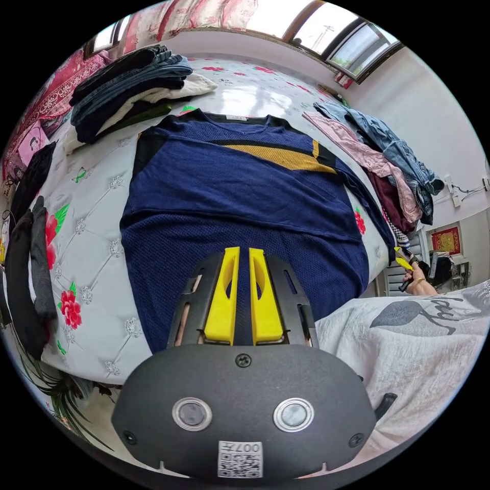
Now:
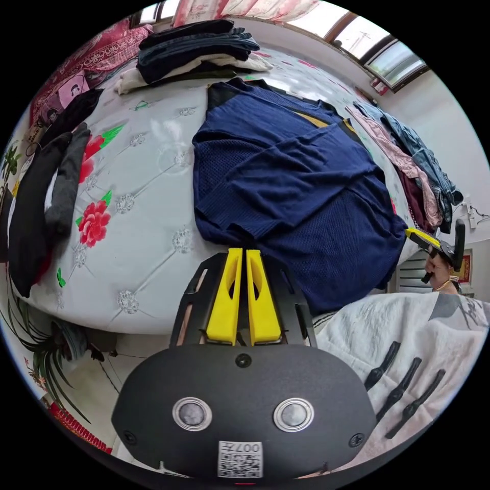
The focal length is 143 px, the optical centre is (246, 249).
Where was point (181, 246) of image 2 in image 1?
[133, 332]
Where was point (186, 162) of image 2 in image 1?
[119, 251]
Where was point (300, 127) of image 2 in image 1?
[234, 169]
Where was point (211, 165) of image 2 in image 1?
[139, 252]
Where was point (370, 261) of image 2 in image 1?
[326, 304]
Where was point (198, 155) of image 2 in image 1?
[126, 245]
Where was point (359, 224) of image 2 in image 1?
[309, 270]
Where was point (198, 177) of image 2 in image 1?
[131, 269]
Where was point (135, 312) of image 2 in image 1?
[118, 374]
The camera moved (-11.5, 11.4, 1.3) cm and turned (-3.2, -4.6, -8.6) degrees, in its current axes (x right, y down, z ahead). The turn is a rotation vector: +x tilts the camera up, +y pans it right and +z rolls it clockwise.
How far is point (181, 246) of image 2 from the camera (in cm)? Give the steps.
In image 1: (133, 332)
Lens distortion: too large to triangulate
Depth by eye ≈ 19.8 cm
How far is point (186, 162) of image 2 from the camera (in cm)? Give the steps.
In image 1: (119, 251)
Lens distortion: too large to triangulate
Depth by eye ≈ 21.9 cm
